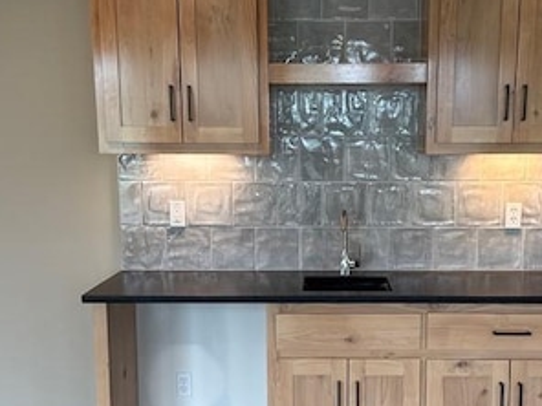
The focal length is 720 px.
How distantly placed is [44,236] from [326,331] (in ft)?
4.55

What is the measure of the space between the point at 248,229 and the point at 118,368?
796mm

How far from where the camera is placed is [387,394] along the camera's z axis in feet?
8.45

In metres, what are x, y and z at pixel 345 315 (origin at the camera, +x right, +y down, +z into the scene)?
(0.27, 0.41, 2.57)

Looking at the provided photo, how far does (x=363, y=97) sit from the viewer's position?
3090 mm

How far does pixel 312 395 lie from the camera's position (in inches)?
102

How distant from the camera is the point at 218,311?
3193mm

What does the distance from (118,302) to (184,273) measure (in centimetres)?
53

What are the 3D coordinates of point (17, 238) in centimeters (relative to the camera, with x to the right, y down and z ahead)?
(-110, 16, 323)

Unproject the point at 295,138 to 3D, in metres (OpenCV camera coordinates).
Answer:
(0.11, -0.27, 3.12)

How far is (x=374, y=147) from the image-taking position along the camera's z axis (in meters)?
3.09

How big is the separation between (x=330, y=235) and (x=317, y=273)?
0.58ft

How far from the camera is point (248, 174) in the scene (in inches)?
123

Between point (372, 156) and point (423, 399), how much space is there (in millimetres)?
1071

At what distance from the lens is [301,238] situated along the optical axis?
3.12m

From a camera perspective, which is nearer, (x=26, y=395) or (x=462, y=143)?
(x=462, y=143)

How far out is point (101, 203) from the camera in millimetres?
3197

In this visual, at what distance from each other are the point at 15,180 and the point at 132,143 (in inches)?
26.6

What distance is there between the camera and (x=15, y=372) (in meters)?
3.28
